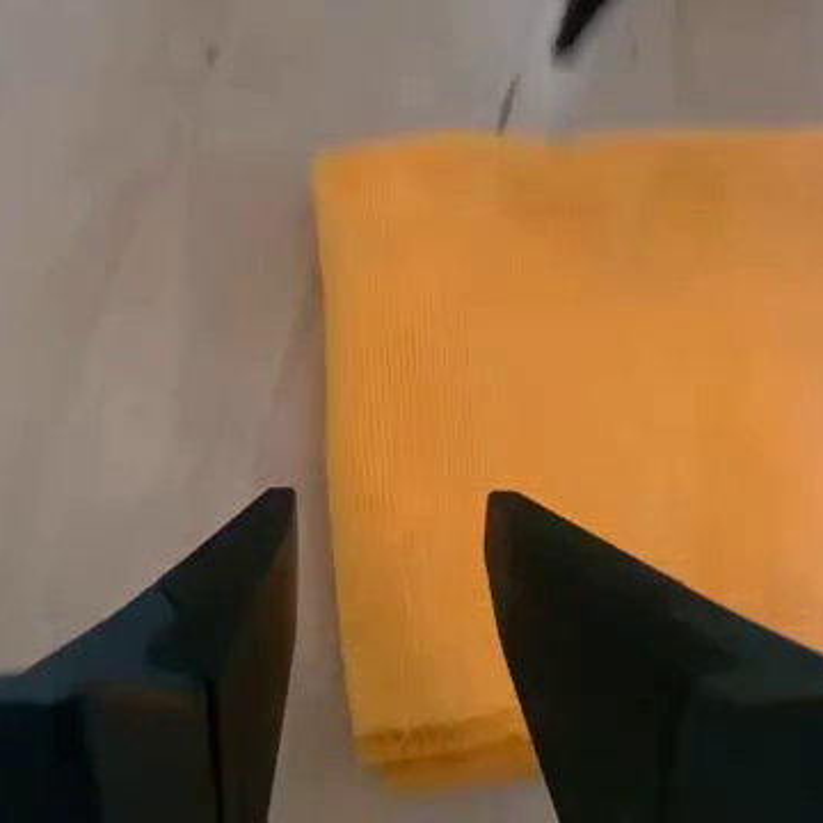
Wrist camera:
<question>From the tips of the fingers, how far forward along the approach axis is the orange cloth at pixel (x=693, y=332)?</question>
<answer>0.088 meters or so.</answer>
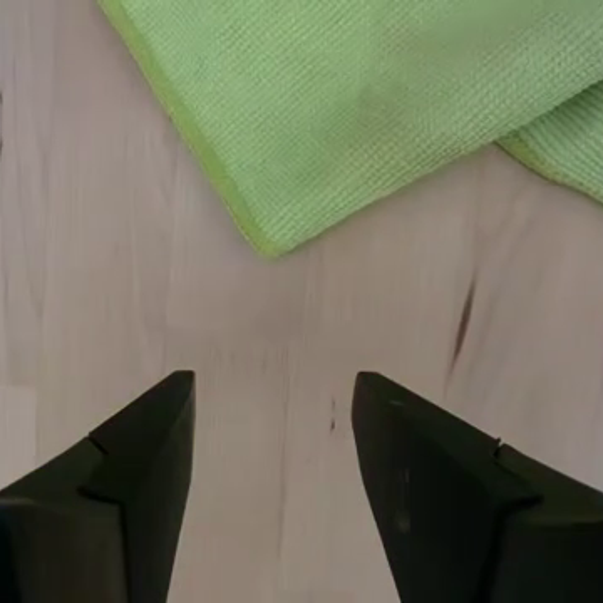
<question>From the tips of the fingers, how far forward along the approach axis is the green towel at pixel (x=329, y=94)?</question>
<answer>0.086 meters or so.</answer>
